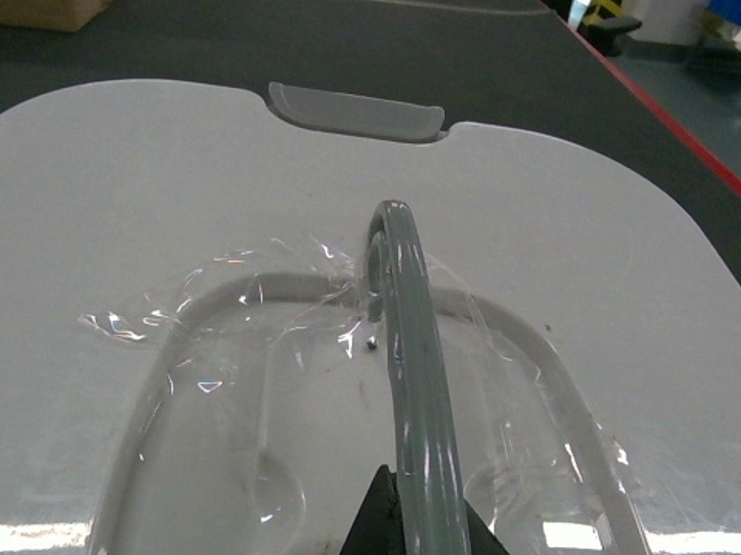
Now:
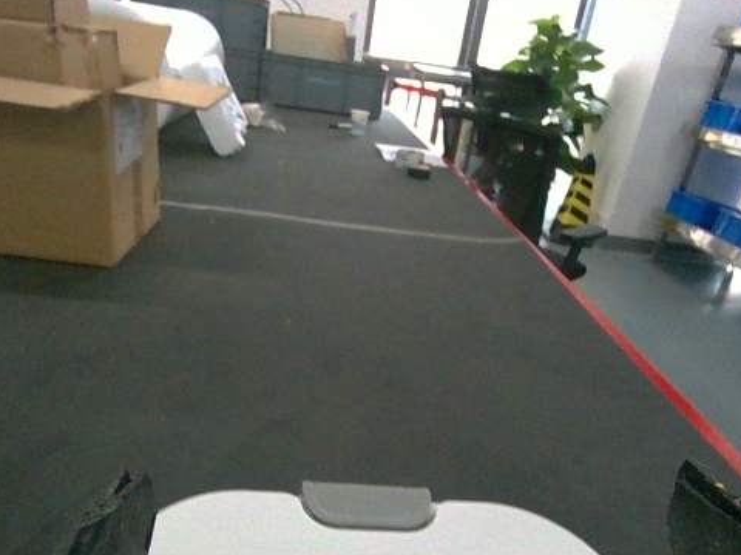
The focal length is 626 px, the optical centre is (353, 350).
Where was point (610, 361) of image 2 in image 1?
[644, 125]
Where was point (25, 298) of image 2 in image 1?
out of view
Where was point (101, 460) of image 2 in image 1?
hidden
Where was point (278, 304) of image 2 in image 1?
[268, 68]
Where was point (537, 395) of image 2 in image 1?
hidden
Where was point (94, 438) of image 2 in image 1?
hidden
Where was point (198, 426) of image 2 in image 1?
hidden
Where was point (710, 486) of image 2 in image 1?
on the gripper
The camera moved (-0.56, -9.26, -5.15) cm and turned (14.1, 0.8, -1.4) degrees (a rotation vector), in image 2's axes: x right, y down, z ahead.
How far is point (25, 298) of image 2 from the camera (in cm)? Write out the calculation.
In image 1: out of view, so can't triangulate
Depth by eye ~ 81.6 cm
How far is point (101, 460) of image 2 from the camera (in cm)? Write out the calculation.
In image 1: hidden, so can't triangulate
Depth by eye ~ 55.7 cm
